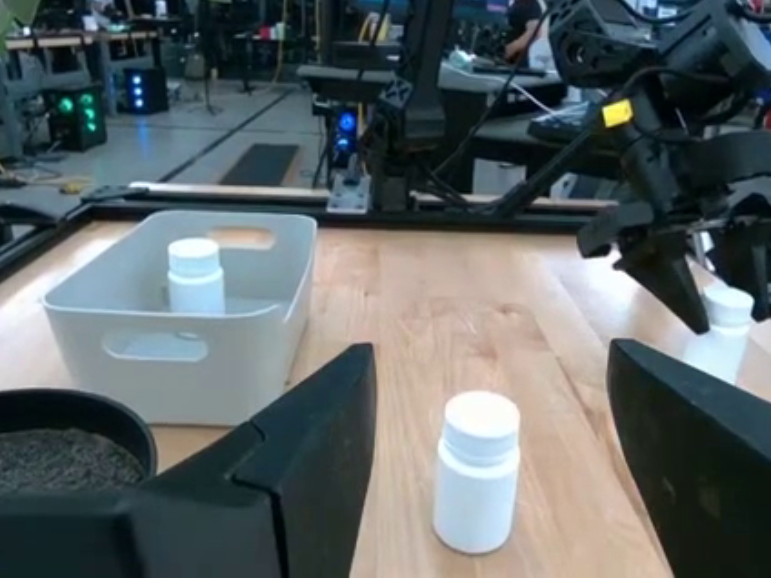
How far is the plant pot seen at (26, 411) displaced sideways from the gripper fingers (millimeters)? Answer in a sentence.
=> For the fingers to line up with the plant pot seen at (26, 411), the hand should shift 184 mm to the left.
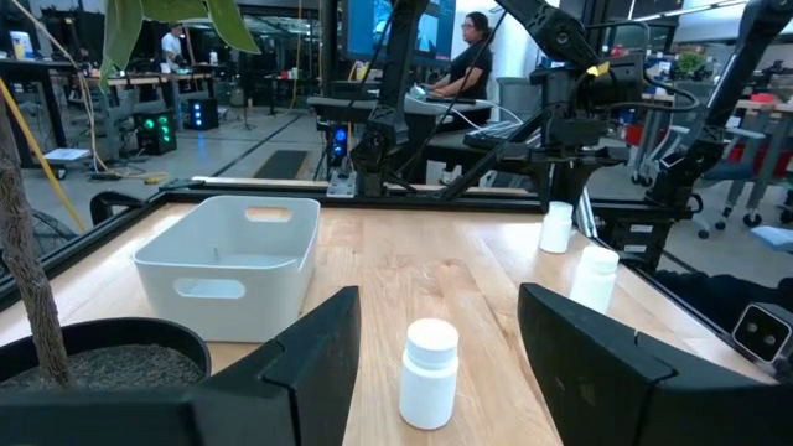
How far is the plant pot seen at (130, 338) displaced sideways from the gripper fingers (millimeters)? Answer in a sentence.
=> For the fingers to line up with the plant pot seen at (130, 338), the hand should shift 180 mm to the left.
